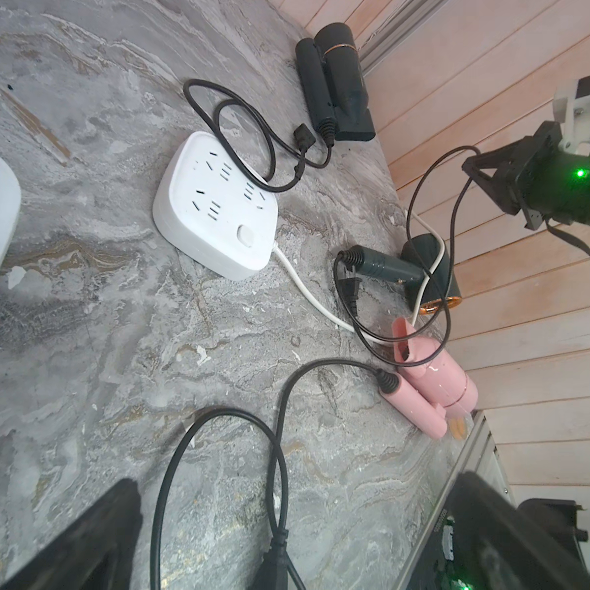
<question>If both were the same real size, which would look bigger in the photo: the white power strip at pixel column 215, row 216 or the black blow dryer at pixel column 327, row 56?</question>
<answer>The white power strip</answer>
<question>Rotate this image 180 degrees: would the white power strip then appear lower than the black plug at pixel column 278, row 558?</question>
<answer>Yes</answer>
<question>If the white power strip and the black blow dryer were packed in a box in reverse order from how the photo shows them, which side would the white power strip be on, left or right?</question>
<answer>Right</answer>
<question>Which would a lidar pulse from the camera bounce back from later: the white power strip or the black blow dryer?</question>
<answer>The black blow dryer</answer>
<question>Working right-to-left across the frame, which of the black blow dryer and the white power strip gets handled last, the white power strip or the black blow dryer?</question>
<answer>The white power strip</answer>
